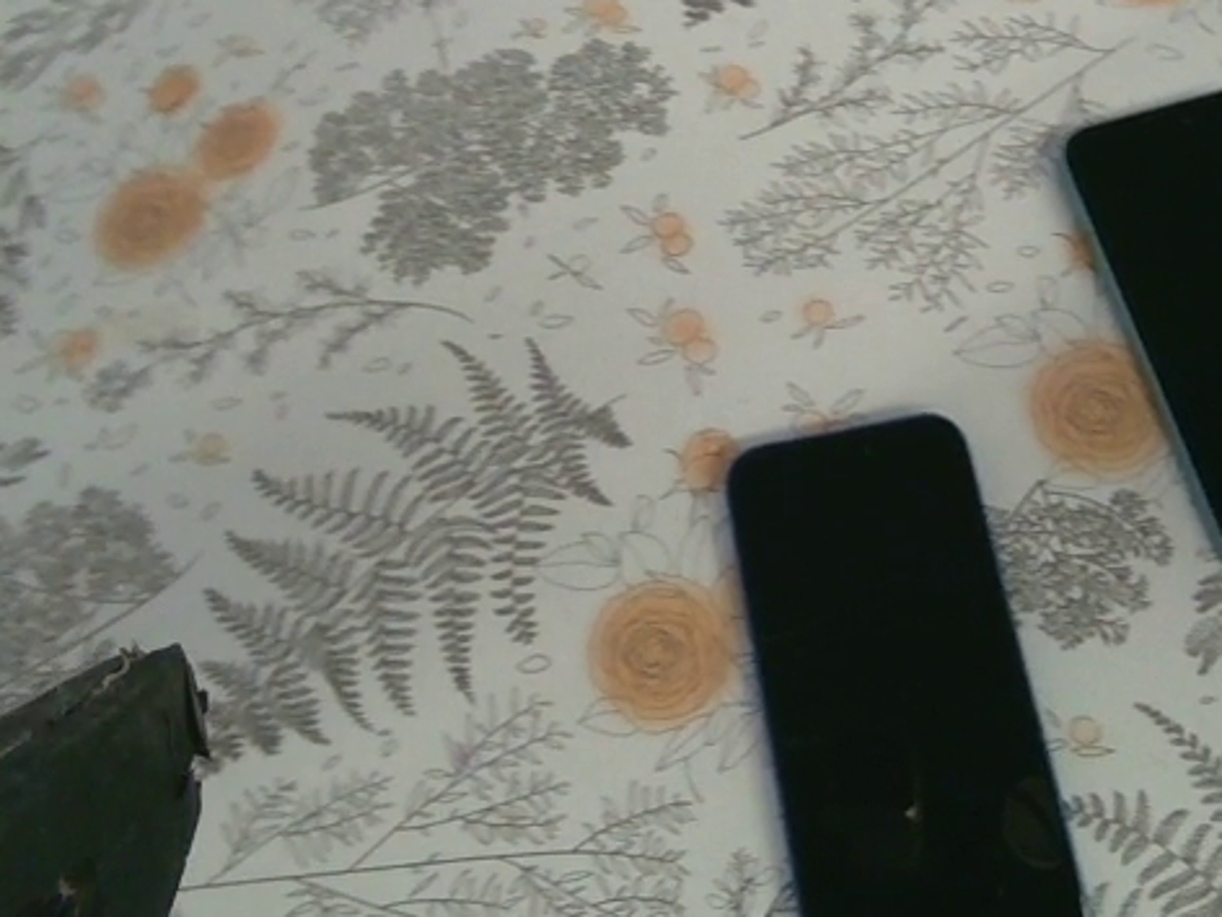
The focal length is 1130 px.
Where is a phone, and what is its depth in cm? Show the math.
Pixel: (930, 850)
Opposite edges: (764, 716), (1024, 669)
Span in the image = √((1024 - 764)² + (716 - 669)²) = 264 px
True span ≈ 7.1 cm
Depth = focal length · true span / span in the image = 1130 · 7.1 / 264 = 30.4 cm
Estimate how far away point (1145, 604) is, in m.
0.31
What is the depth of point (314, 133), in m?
0.40
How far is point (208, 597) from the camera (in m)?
0.34
